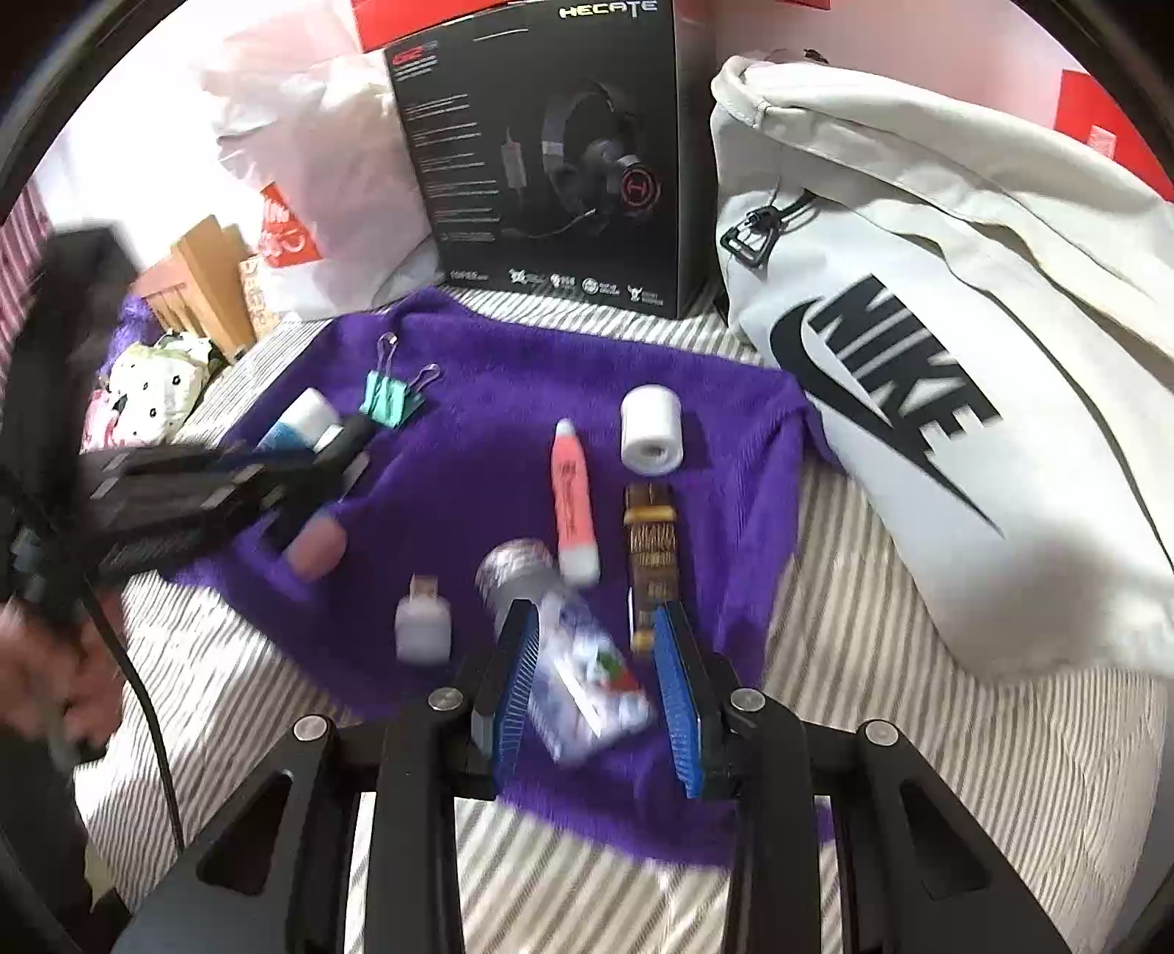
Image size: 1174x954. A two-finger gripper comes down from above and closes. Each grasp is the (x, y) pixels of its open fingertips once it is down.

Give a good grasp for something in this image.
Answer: [[390, 617], [481, 629]]

